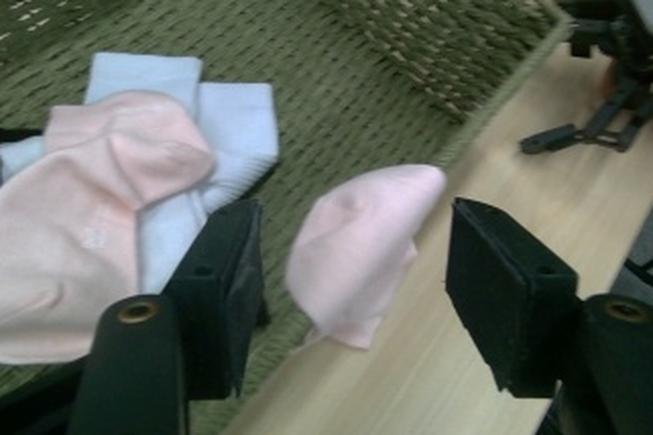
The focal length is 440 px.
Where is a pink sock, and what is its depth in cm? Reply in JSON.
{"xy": [35, 267], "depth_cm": 19.0}
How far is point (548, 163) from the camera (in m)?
0.354
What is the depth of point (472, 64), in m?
0.297
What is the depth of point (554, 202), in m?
0.342
